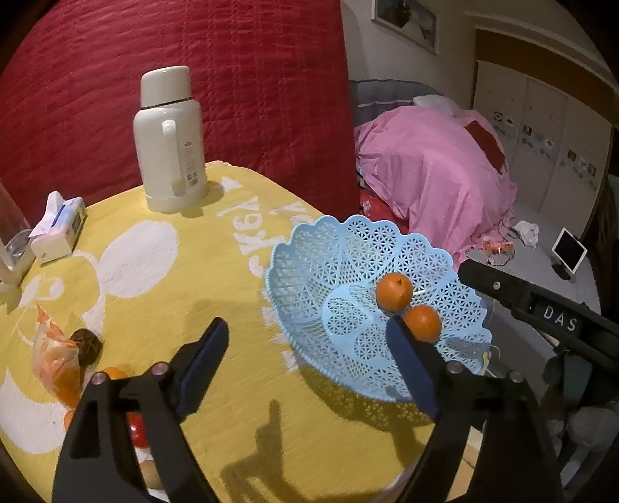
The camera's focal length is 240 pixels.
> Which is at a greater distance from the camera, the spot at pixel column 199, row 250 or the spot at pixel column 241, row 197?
The spot at pixel column 241, row 197
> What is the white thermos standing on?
The table with the yellow cloth
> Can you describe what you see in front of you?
I see a table with a yellow patterned cloth holding a light blue lacy basket with two orange fruits, a white thermos, a tissue pack and some other items, with a bed covered in pink in the background.
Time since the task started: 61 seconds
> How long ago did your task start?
61 seconds ago
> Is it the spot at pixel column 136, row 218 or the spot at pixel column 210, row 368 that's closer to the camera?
The spot at pixel column 210, row 368
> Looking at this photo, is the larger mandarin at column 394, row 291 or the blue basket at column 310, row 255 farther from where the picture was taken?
The blue basket
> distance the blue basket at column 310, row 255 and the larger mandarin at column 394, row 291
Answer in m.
0.093 m
